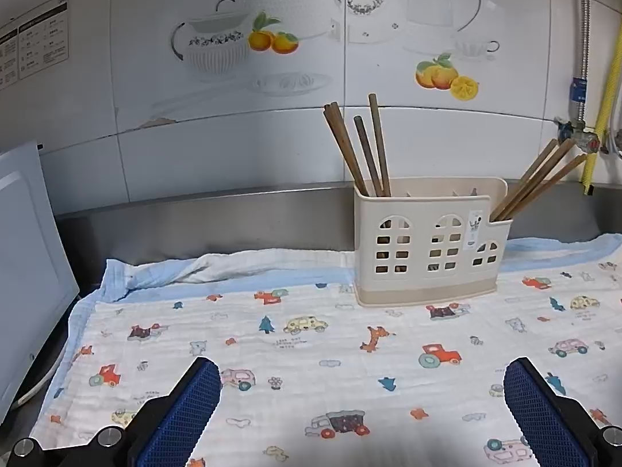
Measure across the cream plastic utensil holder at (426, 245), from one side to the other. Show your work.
Physical size ~ 15.5 cm
Opposite edges: (432, 178), (434, 303)
Size in pixels = sqrt((434 - 432)**2 + (303 - 178)**2) = 125 px
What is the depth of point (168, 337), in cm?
36.6
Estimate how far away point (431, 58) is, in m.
0.431
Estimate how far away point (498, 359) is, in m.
0.351
